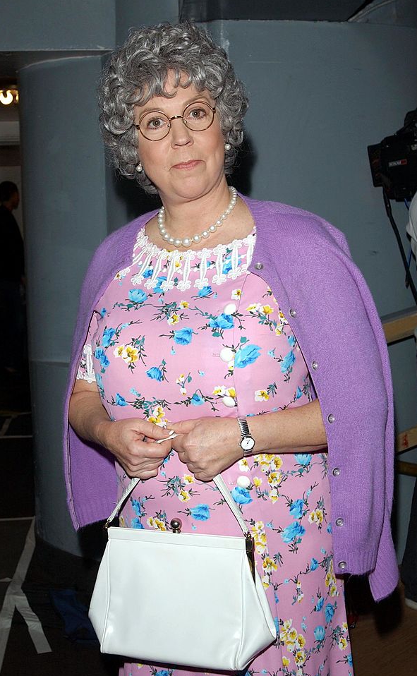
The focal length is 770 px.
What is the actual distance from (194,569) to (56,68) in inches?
101

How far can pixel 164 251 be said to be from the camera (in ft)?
5.47

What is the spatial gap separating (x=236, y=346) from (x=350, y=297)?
24 cm

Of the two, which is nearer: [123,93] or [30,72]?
[123,93]

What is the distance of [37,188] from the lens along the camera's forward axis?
351 centimetres

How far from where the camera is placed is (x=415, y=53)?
3140 millimetres

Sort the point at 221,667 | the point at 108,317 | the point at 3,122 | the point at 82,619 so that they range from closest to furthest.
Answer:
the point at 221,667 → the point at 108,317 → the point at 82,619 → the point at 3,122

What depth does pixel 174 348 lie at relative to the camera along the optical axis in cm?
151

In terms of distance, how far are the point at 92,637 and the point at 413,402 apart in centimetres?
164

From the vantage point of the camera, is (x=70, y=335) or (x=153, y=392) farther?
(x=70, y=335)

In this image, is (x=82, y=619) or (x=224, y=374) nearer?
(x=224, y=374)

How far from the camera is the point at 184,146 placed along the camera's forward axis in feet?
5.16

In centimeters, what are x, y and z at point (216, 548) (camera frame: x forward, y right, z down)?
(141, 2, 39)

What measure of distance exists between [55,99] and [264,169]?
1.08 metres

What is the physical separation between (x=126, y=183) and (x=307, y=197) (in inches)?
29.8

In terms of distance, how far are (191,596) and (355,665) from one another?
1674 millimetres

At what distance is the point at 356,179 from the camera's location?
3.05 meters

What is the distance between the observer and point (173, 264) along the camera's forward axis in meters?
1.62

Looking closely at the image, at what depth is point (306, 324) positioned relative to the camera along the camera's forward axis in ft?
4.86

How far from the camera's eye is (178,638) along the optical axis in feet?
4.70

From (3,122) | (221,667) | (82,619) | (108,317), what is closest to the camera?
(221,667)

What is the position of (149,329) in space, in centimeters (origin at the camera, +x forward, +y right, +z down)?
(155, -12, -2)

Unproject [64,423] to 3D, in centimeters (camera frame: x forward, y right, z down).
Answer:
(185, -35, 21)
